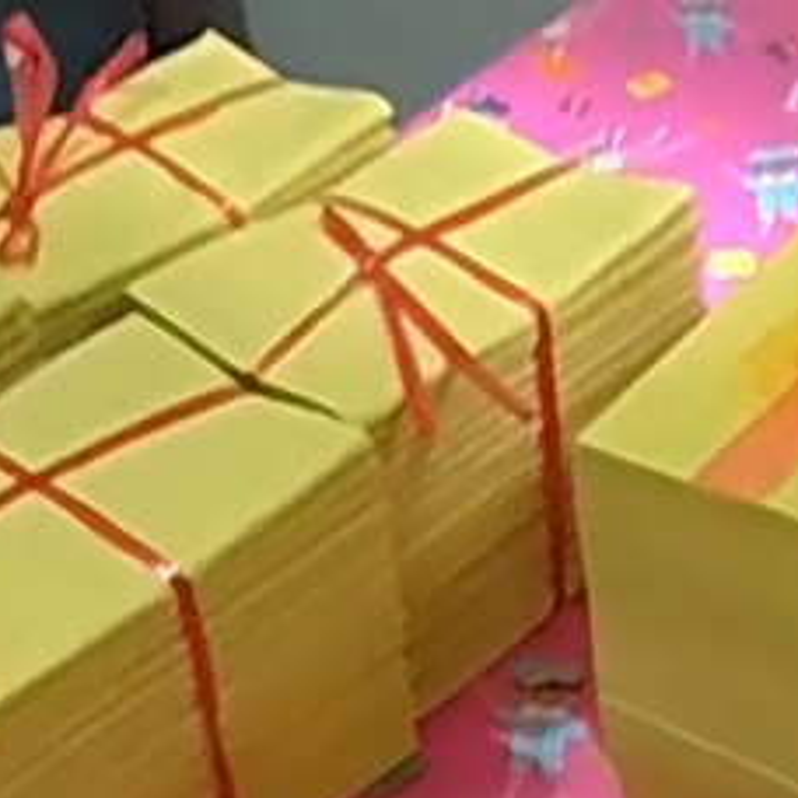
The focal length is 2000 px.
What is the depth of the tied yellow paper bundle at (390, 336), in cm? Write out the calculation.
Opposite edges: (190, 250), (483, 670)
True span ≈ 18.3 cm
Span in the image = √((483 - 190)² + (670 - 250)²) = 512 px
Depth = focal length · true span / span in the image = 2000 · 18.3 / 512 = 71.5 cm
